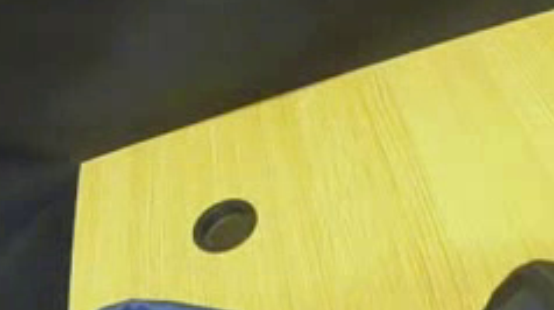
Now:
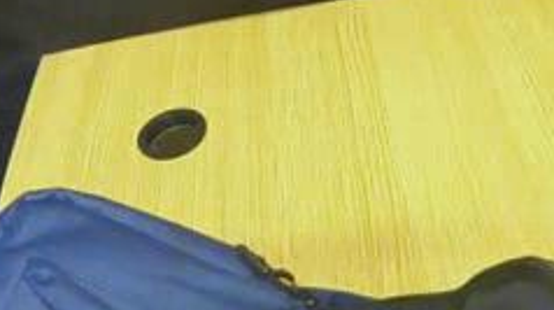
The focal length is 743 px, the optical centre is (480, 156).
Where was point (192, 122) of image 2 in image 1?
[241, 211]
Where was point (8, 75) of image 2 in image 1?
[50, 187]
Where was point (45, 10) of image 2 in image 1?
[75, 120]
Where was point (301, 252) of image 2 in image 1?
out of view
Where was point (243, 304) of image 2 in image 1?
out of view
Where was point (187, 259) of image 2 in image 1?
out of view
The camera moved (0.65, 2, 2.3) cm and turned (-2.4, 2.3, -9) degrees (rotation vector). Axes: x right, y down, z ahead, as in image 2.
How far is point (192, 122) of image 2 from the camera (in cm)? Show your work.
Same point in image 1: (241, 211)
Lens distortion: too large to triangulate
Estimated depth ≈ 58.1 cm
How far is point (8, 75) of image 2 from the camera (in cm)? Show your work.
Same point in image 1: (50, 187)
Lens distortion: too large to triangulate
Estimated depth ≈ 60.5 cm
